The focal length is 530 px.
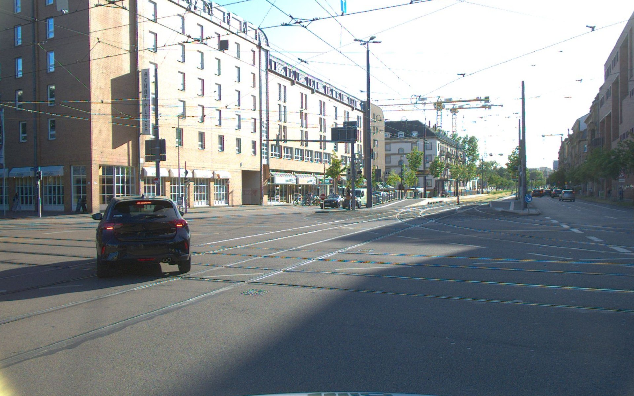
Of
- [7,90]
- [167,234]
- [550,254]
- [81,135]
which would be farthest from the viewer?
[7,90]

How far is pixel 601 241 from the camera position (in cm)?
1482

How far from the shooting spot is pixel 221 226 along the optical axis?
67.7 feet

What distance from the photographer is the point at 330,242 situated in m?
14.4

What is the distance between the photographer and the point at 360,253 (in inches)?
476

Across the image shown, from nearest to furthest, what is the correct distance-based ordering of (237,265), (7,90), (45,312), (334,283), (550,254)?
(45,312)
(334,283)
(237,265)
(550,254)
(7,90)

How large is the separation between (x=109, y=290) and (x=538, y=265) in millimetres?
7672

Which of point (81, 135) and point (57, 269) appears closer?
point (57, 269)

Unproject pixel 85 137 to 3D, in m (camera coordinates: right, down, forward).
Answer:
(-19.48, -4.48, 43.89)

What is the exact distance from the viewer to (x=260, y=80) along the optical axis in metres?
69.9

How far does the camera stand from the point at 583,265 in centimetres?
1015

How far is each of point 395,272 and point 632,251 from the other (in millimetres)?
6614

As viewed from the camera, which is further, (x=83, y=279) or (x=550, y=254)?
(x=550, y=254)

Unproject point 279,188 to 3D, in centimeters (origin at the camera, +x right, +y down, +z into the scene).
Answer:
(-620, -87, 7720)

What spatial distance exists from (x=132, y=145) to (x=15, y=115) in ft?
36.5

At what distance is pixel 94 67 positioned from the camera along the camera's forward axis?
43.7 metres

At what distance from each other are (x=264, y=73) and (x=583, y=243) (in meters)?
61.1

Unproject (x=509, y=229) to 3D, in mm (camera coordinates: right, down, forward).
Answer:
(6644, 1167, 18919)

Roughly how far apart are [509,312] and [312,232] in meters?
11.7

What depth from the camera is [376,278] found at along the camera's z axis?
28.8ft

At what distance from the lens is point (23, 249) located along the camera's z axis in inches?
498

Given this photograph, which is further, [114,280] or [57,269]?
[57,269]

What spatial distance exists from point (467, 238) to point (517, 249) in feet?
7.79
